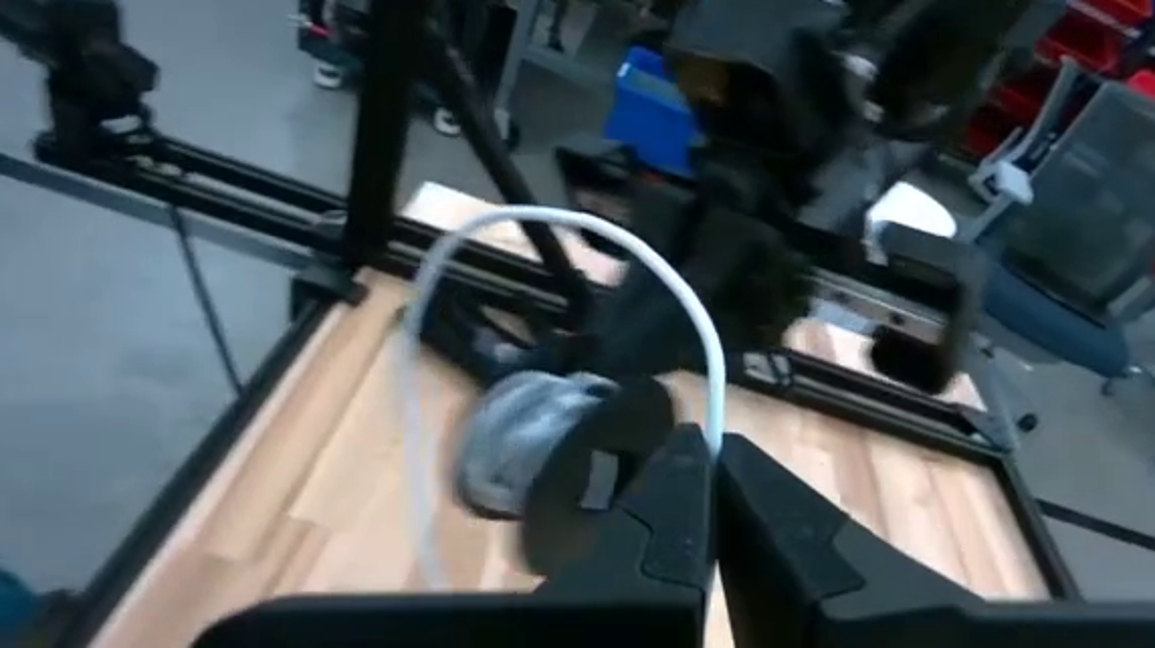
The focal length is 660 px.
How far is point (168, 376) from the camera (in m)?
1.291
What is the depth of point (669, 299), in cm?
22.1
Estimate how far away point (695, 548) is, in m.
0.067
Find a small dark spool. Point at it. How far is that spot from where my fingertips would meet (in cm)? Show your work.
Where the fingertips would meet: pixel (712, 456), depth: about 10.9 cm
Small dark spool: pixel (626, 428), depth: about 18.8 cm
Ahead = object depth - fingertip depth = 18.8 - 10.9 = 7.9 cm
Right of the fingertips: about -1.7 cm
Down from the fingertips: about 0.6 cm
Straight-line distance = sqrt(ahead^2 + right^2 + down^2) = sqrt(7.9^2 + (-1.7)^2 + 0.6^2) = 8.1 cm
